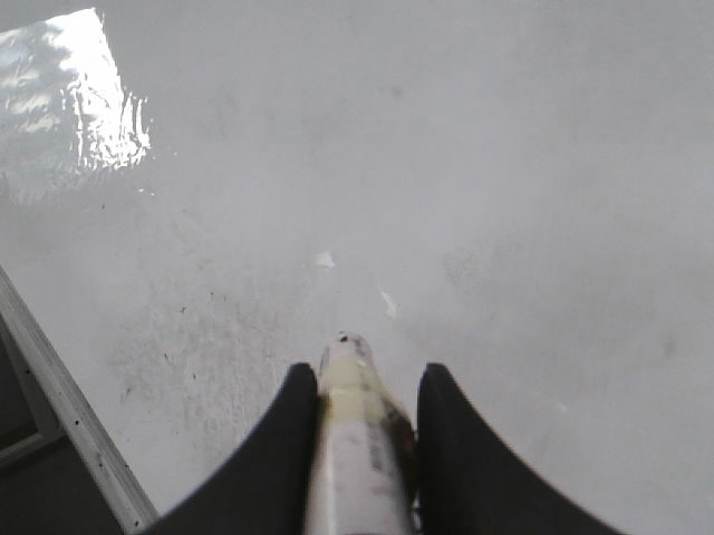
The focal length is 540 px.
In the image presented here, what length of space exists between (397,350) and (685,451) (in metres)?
0.110

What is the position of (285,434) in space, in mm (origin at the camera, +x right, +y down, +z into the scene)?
(-12, 27, 84)

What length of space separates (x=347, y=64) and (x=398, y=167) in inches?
2.88

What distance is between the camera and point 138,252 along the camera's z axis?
0.342 metres

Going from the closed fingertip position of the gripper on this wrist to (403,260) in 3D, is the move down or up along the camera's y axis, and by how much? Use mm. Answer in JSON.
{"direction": "up", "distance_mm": 30}

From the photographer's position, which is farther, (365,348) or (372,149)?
(372,149)

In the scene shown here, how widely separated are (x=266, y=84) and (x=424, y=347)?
18.6 cm

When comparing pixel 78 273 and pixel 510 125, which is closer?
pixel 510 125

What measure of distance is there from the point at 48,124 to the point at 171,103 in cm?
14.3

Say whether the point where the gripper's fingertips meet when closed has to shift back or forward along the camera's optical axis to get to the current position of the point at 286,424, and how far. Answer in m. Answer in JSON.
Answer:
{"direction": "back", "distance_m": 0.030}

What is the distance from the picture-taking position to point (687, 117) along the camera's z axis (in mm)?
203

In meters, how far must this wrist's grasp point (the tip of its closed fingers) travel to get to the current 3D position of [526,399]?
0.111

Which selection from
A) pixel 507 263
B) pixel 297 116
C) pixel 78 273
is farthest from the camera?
pixel 78 273

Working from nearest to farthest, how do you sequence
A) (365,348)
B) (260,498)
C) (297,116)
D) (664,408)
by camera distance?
(260,498)
(664,408)
(365,348)
(297,116)

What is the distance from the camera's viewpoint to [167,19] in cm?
38.9

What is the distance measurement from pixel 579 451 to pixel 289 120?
0.712 ft

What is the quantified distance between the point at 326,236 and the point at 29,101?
0.343 meters

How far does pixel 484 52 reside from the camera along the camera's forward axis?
9.99 inches

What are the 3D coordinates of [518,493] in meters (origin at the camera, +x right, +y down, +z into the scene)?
(0.019, 0.029, 0.067)

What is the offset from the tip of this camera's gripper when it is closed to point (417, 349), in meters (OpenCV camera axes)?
(0.023, 0.008, 0.116)

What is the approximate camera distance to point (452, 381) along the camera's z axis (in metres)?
0.102

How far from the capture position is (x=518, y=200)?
8.97 inches

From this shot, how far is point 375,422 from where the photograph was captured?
90mm

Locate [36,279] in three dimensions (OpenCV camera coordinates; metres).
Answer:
(-0.230, 0.016, 0.390)

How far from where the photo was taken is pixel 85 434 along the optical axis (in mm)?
318

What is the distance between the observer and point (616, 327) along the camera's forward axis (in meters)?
0.198

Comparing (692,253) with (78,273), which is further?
(78,273)
